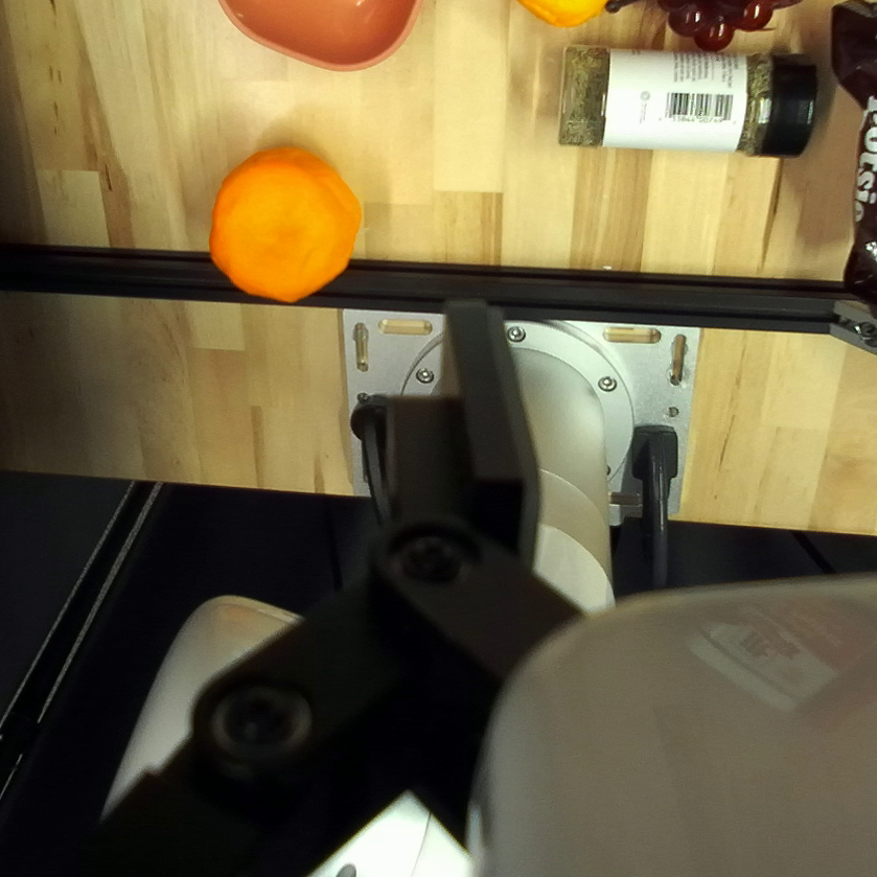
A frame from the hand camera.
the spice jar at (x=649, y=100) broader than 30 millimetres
Yes.
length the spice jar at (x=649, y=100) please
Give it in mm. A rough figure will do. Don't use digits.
One hundred seven millimetres.
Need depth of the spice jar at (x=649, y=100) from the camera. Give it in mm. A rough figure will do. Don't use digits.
Four hundred seventy-three millimetres.
